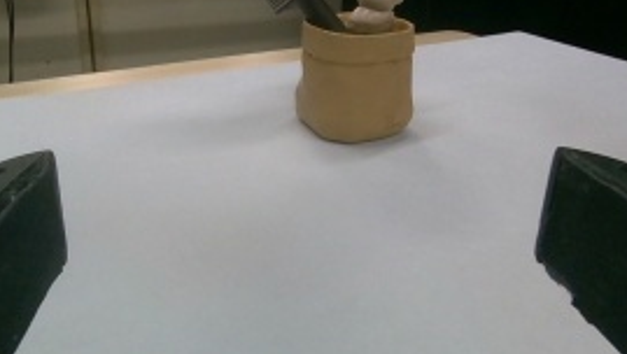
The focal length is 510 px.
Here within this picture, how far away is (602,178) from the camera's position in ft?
0.289

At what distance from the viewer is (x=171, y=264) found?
23.2 centimetres

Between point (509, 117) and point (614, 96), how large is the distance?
5.33 inches

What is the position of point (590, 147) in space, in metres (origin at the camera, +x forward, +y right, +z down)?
(0.390, 0.198, -0.022)

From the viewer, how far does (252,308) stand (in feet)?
0.706

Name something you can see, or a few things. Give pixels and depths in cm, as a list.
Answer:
- pot (355, 80): 33.2 cm

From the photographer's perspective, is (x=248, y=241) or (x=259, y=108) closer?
(x=248, y=241)

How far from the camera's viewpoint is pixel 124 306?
20.7 centimetres

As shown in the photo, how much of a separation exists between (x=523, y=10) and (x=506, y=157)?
1.049 meters

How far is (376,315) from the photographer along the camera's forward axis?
221 mm

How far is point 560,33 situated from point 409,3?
0.474 metres

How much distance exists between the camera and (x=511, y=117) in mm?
426

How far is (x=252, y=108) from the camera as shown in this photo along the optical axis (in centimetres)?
39.5

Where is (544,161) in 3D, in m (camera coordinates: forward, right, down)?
(0.362, 0.154, -0.011)

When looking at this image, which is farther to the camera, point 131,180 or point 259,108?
point 259,108

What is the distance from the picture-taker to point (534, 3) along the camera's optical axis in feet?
4.037

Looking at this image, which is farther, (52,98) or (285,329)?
(52,98)
